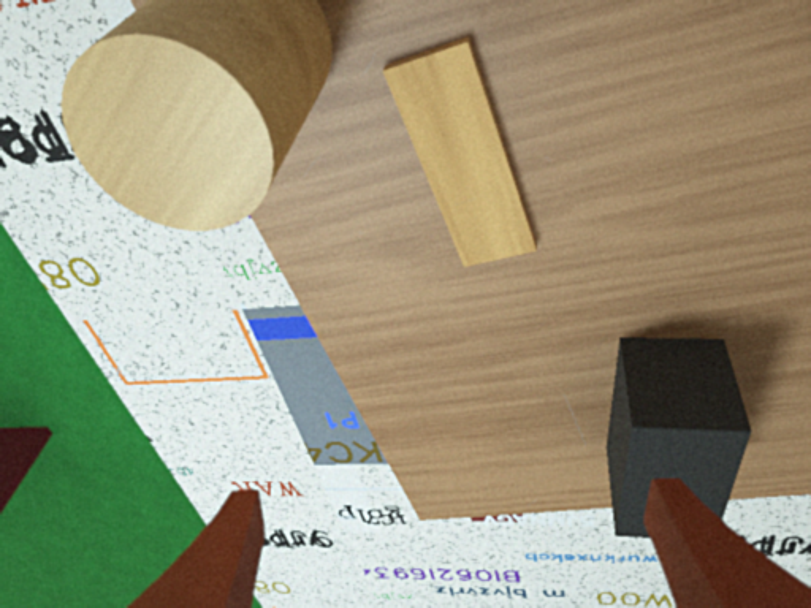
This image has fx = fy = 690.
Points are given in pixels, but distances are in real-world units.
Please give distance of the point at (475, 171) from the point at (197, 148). approx. 11cm
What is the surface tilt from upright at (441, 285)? approx. 90 degrees
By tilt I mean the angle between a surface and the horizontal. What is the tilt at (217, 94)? approx. 0 degrees
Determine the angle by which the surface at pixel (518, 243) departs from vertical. approx. 90 degrees
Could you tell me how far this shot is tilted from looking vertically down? approx. 42 degrees
